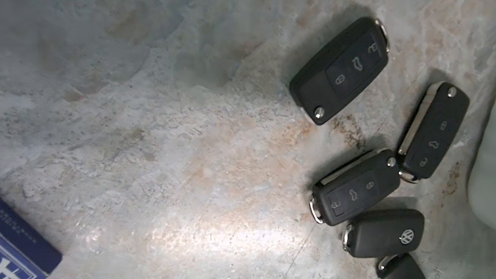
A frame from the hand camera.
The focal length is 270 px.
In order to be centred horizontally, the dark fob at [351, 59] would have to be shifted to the left.
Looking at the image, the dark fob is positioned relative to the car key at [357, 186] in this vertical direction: up.
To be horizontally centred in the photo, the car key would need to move left.
